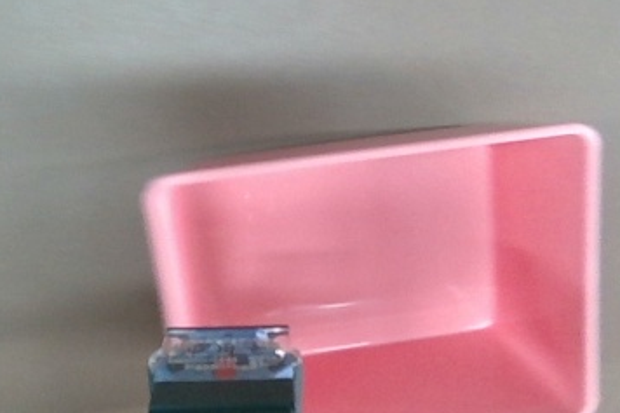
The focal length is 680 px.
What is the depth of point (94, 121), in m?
0.27
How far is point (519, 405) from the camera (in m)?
0.26
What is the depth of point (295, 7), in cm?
26.8
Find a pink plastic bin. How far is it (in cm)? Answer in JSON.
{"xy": [427, 260], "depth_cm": 29.6}
